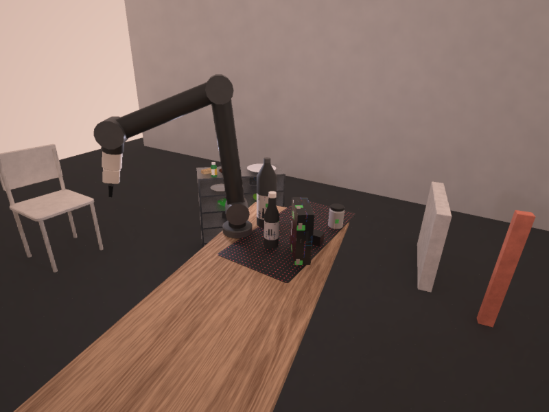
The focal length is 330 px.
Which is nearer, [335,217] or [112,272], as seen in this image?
[335,217]

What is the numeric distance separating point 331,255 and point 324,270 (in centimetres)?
11.1

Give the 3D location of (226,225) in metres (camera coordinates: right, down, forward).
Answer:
(-0.206, 0.085, 1.419)

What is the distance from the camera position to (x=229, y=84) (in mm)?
1145

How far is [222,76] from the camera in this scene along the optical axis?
113.1 cm

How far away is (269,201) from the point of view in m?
1.258

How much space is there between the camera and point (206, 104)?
1183mm

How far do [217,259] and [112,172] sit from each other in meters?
0.508

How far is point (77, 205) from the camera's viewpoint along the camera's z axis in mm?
2517

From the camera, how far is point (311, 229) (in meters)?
1.159

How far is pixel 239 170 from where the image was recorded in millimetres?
1314

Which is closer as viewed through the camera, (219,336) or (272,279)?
(219,336)

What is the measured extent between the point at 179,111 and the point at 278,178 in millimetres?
1625

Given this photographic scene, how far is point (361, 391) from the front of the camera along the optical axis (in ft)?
5.431

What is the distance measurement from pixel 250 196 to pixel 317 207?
1.226 meters

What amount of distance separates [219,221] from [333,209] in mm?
1452

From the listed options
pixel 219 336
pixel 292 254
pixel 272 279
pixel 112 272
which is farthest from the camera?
pixel 112 272

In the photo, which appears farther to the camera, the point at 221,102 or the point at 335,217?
the point at 335,217

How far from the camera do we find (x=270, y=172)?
4.571ft

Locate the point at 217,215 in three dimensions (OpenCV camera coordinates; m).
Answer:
(-0.491, 0.079, 2.814)

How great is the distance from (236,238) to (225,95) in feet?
1.899

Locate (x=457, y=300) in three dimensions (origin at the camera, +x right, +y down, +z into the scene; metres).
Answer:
(1.289, 0.665, 2.314)

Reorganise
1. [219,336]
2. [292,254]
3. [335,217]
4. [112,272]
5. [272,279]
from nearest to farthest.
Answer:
[219,336]
[272,279]
[292,254]
[335,217]
[112,272]
